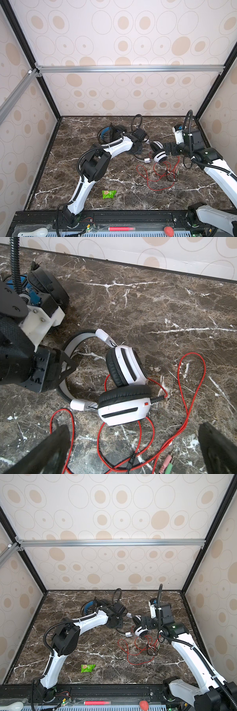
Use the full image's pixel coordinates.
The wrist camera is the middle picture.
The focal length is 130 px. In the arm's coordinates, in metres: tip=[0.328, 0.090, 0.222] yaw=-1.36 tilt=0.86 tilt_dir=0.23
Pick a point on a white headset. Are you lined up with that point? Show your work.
White headset: pixel (122, 408)
Spot straight below the gripper: (135, 421)
Gap right in the picture ≈ -0.020 m
Gap up in the picture ≈ 0.018 m
Picture right, in the arm's axes = (cos(yaw), sin(yaw)) = (cos(-1.36), sin(-1.36)) = (0.209, -0.978)
Picture up, in the arm's axes = (-sin(yaw), cos(yaw)) = (0.978, 0.209)
Move = gap right * picture right + gap up * picture up = -0.020 * (0.209, -0.978) + 0.018 * (0.978, 0.209) = (0.013, 0.023) m
New position = tip + move = (0.328, 0.090) + (0.013, 0.023) = (0.341, 0.113) m
Distance to move = sqrt(0.013^2 + 0.023^2) = 0.026 m
Lined up (within 0.02 m)? 0.026 >= 0.02, so no
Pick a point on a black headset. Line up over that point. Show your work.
Black headset: pixel (46, 282)
Spot straight below the gripper: (135, 421)
Gap right in the picture ≈ -0.202 m
Gap up in the picture ≈ 0.268 m
Picture right, in the arm's axes = (cos(yaw), sin(yaw)) = (cos(-1.36), sin(-1.36)) = (0.209, -0.978)
Picture up, in the arm's axes = (-sin(yaw), cos(yaw)) = (0.978, 0.209)
Move = gap right * picture right + gap up * picture up = -0.202 * (0.209, -0.978) + 0.268 * (0.978, 0.209) = (0.220, 0.254) m
New position = tip + move = (0.328, 0.090) + (0.220, 0.254) = (0.548, 0.344) m
Distance to move = sqrt(0.220^2 + 0.254^2) = 0.336 m
Lined up to begin with (within 0.02 m)? 0.336 >= 0.02, so no
